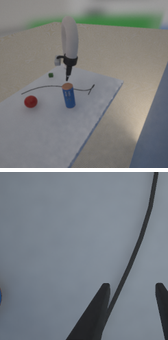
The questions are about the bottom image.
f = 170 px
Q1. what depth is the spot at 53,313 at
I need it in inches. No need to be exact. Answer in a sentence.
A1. Looking through the camera, the spot at 53,313 is about 8 inches away.

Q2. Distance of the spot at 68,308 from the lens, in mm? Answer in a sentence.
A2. Along the camera's viewing axis, the spot at 68,308 is 197 millimeters out.

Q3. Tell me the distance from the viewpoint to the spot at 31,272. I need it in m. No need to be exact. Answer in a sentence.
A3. From the viewpoint of this photo, the spot at 31,272 is 0.20 meters away.

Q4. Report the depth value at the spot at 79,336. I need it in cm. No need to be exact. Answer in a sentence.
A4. The spot at 79,336 appears at a camera distance of 7 centimeters.

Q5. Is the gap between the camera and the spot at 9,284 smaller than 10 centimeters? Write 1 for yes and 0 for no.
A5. 0

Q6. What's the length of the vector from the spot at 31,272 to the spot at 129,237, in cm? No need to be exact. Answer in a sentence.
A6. The 3D distance between the spot at 31,272 and the spot at 129,237 comes to 11 centimeters.

